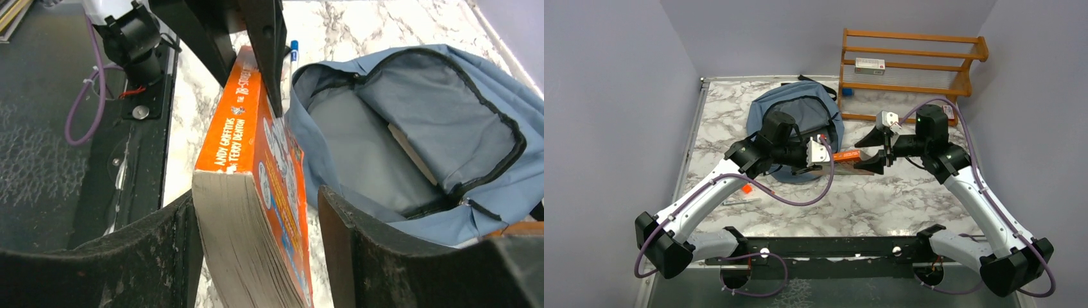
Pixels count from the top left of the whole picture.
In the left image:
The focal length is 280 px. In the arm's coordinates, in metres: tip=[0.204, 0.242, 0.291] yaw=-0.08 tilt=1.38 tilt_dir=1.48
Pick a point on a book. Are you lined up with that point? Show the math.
Book: pixel (257, 192)
Going straight down, the gripper lands at: (263, 190)
Gap right in the picture ≈ -0.003 m
Gap up in the picture ≈ -0.017 m
Picture right, in the arm's axes = (cos(yaw), sin(yaw)) = (cos(-0.08), sin(-0.08)) = (0.997, -0.080)
Picture up, in the arm's axes = (-sin(yaw), cos(yaw)) = (0.080, 0.997)
Move = gap right × picture right + gap up × picture up = -0.003 × (0.997, -0.080) + (-0.017) × (0.080, 0.997) = (-0.004, -0.017) m
New position = tip + move = (0.204, 0.242) + (-0.004, -0.017) = (0.200, 0.225) m
Distance to move = √((-0.004)² + (-0.017)²) = 0.017 m
Lined up (within 0.02 m)? 0.017 < 0.02, so yes
